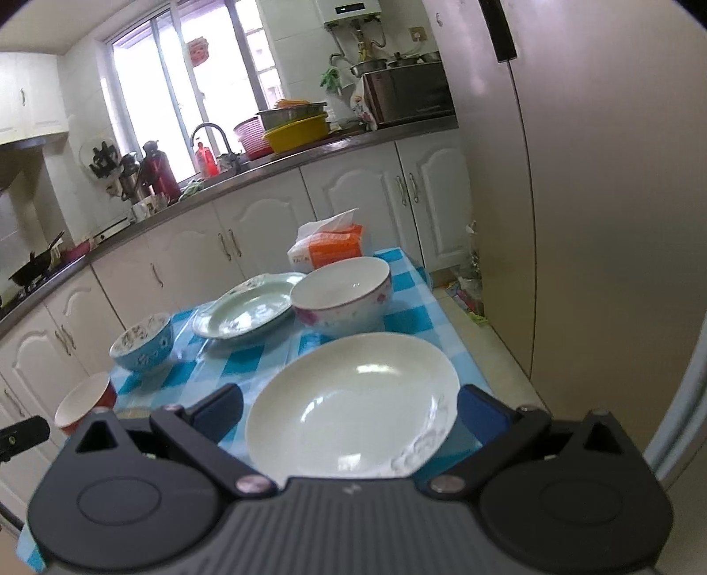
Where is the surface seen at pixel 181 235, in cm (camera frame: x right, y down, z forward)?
(-71.6, -32.1, 122.3)

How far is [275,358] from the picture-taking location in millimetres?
371

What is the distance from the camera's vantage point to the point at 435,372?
245 millimetres

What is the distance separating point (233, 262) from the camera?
4.275 ft

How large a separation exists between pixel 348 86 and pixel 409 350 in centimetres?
158.9

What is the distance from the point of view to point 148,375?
417 mm

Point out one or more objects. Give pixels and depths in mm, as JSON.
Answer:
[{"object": "white plate", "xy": [354, 403], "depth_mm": 258}]

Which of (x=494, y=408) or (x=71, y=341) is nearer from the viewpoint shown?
(x=494, y=408)

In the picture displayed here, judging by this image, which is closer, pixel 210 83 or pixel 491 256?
pixel 491 256

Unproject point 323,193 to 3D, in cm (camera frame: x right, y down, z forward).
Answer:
(-11.2, -45.6, 120.8)

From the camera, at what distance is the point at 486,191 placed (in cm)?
80.2

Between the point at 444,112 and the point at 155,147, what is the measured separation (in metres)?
1.418

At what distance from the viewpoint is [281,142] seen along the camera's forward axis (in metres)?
1.120

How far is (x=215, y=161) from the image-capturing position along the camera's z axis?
1566 mm

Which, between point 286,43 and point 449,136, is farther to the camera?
point 286,43

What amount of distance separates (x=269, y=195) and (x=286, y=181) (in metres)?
0.087

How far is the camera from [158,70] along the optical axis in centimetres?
131.2

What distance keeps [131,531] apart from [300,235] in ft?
1.738
